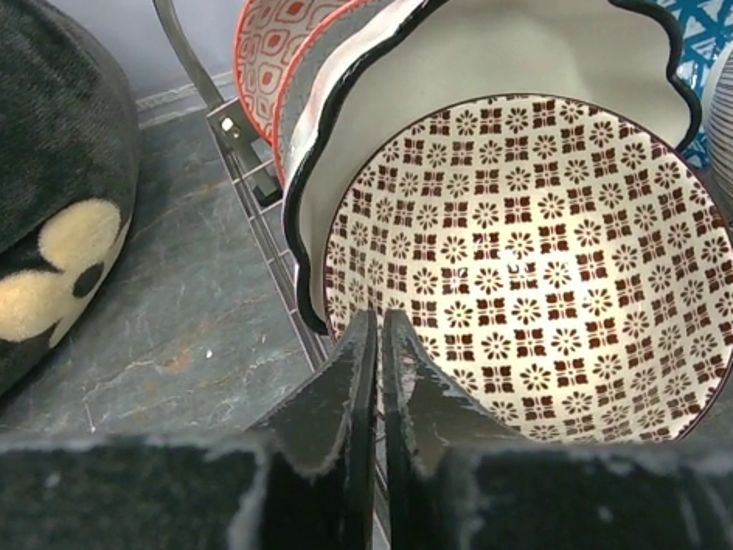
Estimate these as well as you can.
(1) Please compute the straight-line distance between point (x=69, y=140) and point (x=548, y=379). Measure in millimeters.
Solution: 286
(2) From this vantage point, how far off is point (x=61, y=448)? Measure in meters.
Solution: 0.036
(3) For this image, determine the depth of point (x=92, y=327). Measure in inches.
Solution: 15.3
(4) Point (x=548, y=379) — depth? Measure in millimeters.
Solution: 166
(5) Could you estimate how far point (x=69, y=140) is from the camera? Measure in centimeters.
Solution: 33.0
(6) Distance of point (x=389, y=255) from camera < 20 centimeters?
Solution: yes
